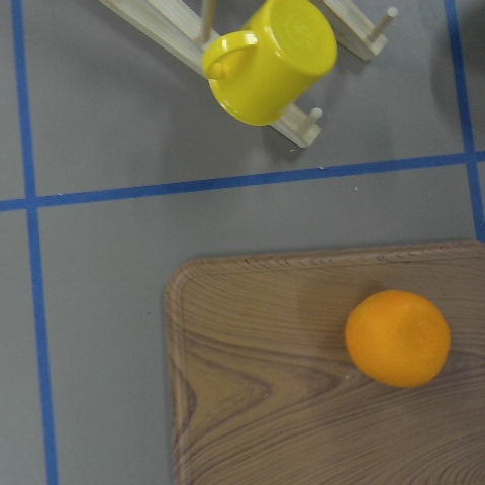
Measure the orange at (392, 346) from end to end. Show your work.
True size ≈ 7.2 cm
Edge pixels: (376, 379), (418, 295)
Size in pixels = √((418 - 376)² + (379 - 295)²) = 94 px
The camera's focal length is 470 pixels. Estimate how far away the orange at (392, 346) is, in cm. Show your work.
Distance from the camera = focal length · true size / size in pixels = 470 · 7.2 / 94 = 36.0 cm
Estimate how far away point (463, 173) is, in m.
0.428
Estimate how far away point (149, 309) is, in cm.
42.2
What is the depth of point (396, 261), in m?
0.410
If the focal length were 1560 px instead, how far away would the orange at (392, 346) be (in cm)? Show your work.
Distance from the camera = focal length · true size / size in pixels = 1560 · 7.2 / 94 = 119.5 cm
